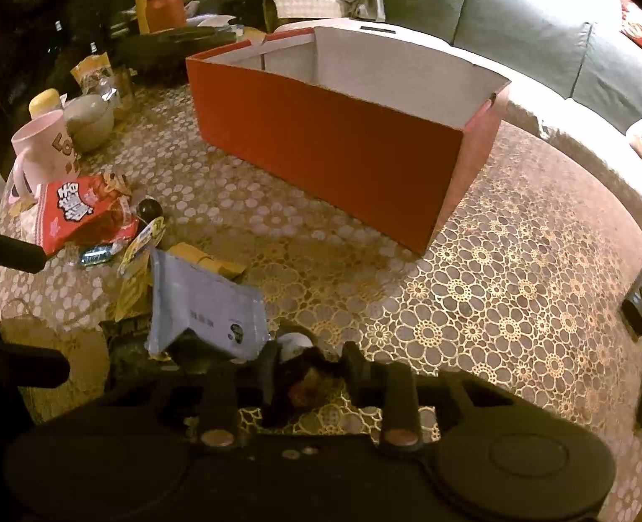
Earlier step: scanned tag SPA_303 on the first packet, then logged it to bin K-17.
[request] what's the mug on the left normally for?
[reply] It's for drinking hot drinks like tea or coffee.
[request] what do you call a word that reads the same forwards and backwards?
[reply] It's called a palindrome.
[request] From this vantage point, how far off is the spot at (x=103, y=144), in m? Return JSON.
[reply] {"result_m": 0.355}
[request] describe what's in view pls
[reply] A gripper is over a table with a flower-patterned cover, with an open box, a mug and several snack packets on it, and a sofa behind.
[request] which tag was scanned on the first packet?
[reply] SPA_303
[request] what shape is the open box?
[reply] Rectangular
